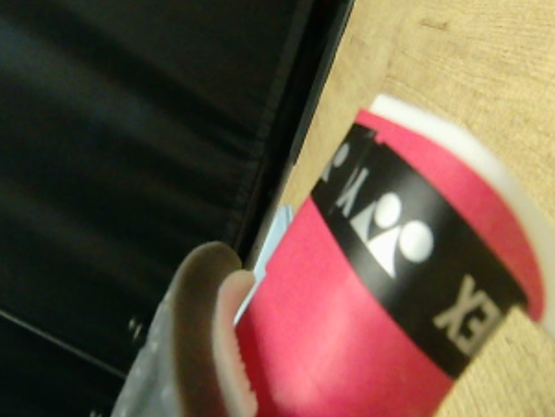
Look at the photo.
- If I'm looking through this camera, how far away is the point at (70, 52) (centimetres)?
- 57.2 centimetres
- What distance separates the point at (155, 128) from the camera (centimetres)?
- 60.6 centimetres
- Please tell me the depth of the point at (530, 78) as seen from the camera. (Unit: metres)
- 0.193 metres
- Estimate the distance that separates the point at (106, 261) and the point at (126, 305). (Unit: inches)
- 2.4 inches
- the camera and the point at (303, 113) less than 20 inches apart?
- no
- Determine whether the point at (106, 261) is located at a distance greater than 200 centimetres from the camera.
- no
